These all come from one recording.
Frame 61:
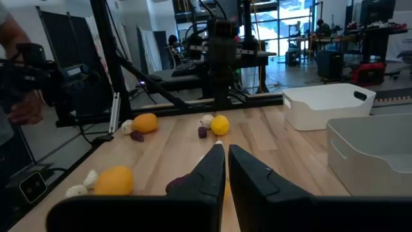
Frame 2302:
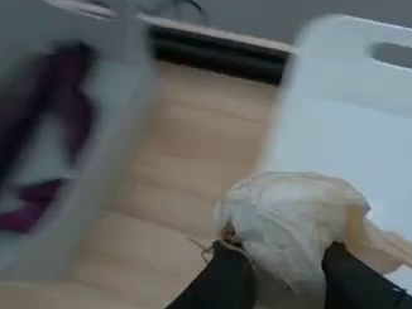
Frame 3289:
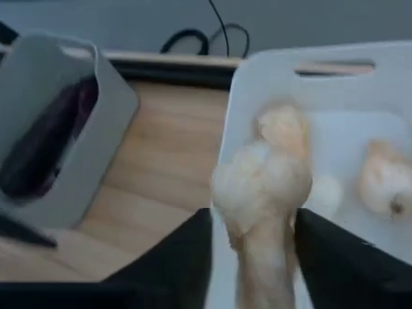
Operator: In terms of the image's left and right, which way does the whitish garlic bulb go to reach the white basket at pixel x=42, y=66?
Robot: left
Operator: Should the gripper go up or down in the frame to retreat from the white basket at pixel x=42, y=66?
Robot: down
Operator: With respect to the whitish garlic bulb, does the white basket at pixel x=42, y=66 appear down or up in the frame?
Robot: up
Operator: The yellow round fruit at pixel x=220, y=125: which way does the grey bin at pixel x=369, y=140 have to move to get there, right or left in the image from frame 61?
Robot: left
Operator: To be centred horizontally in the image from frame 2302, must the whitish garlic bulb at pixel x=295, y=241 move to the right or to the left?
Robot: left
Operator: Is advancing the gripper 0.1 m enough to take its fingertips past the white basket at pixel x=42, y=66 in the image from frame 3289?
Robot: no
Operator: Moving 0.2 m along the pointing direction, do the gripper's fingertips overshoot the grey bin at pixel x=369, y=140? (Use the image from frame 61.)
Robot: no
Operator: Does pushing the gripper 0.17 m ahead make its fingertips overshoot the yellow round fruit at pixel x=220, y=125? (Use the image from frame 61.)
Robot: no
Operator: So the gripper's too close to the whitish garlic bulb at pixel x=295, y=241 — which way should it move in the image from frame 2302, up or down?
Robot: down
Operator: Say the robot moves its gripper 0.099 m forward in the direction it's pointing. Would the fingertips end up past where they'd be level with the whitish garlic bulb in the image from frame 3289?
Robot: no
